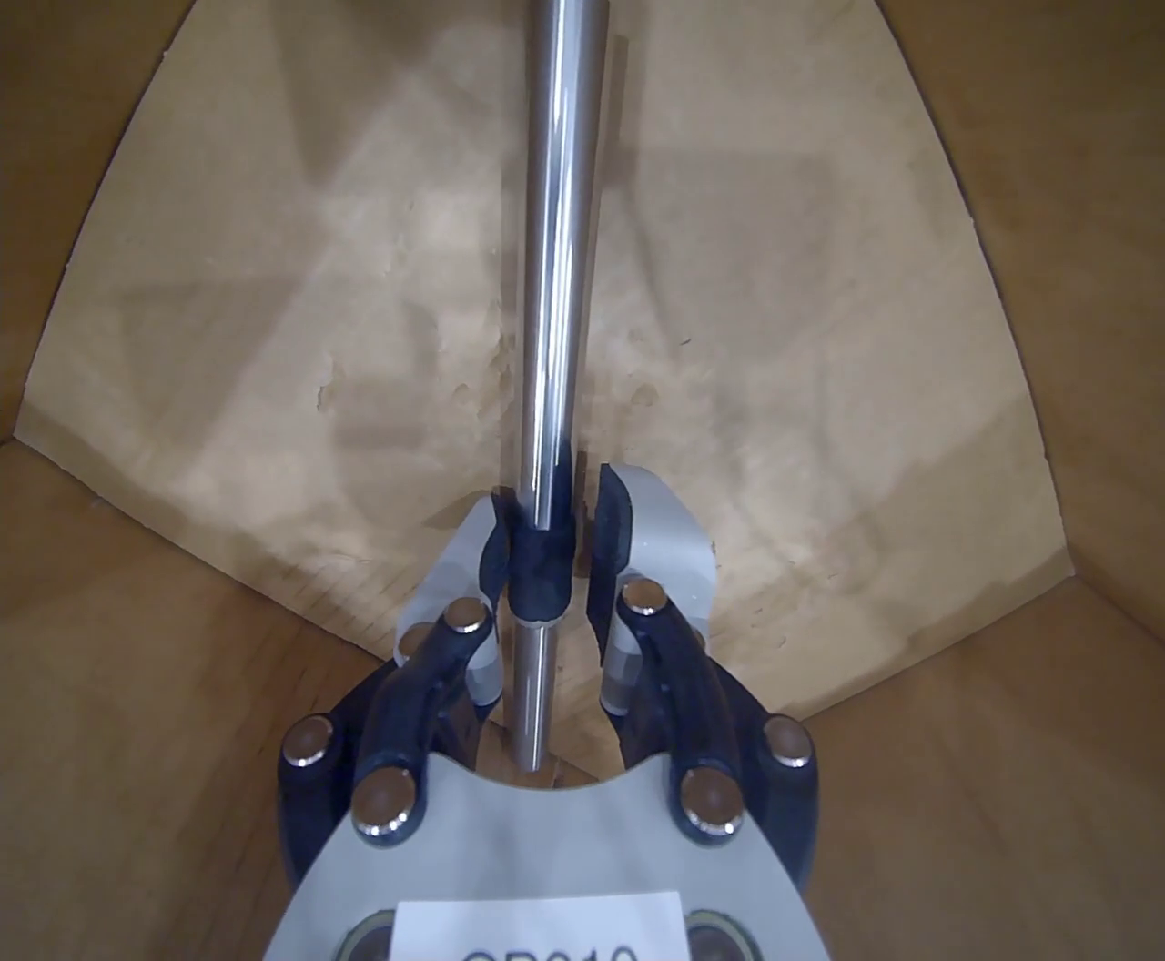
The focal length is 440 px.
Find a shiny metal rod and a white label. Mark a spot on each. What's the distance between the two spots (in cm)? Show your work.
Shiny metal rod: at (568, 55), depth ~ 6.9 cm
White label: at (621, 925), depth ~ 4.7 cm
Gap in the image plane ~ 12.1 cm
Depth gap = 6.9 - 4.7 = 2.2 cm
Straight-line distance = sqrt(gap in the image plane**2 + depth gap**2) = sqrt(12.1**2 + 2.2**2) = 12.3 cm
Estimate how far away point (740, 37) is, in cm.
7.9
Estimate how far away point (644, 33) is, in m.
0.08
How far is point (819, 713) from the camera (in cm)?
18.6
